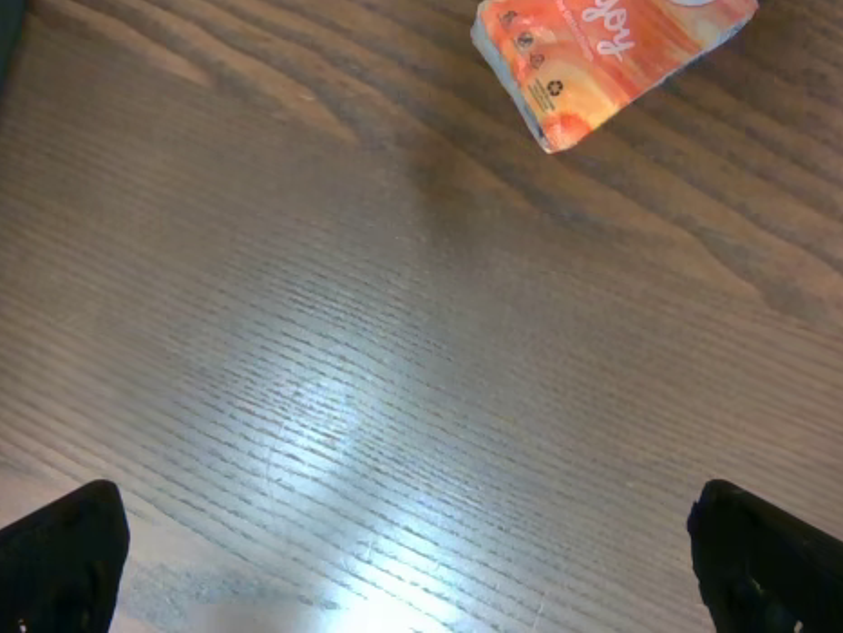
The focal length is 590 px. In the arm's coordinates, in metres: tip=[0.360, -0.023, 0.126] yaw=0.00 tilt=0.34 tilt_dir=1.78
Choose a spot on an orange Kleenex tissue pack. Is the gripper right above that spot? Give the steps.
Orange Kleenex tissue pack: at (581, 42)
Going straight down, the gripper lands at: (426, 352)
Offset right in the picture: about 0.047 m
Offset up in the picture: about 0.104 m
Picture right, in the arm's axes = (cos(yaw), sin(yaw)) = (cos(0.00), sin(0.00)) = (1.000, 0.000)
Picture up, in the arm's axes = (-sin(yaw), cos(yaw)) = (0.000, 1.000)
Move = offset right * picture right + offset up * picture up = 0.047 * (1.000, 0.000) + 0.104 * (0.000, 1.000) = (0.047, 0.104) m
Target = tip + move = (0.360, -0.023) + (0.047, 0.104) = (0.407, 0.081) m
Length of the move = sqrt(0.047^2 + 0.104^2) = 0.114 m
Lined up (within 0.02 m)? 0.114 >= 0.02, so no
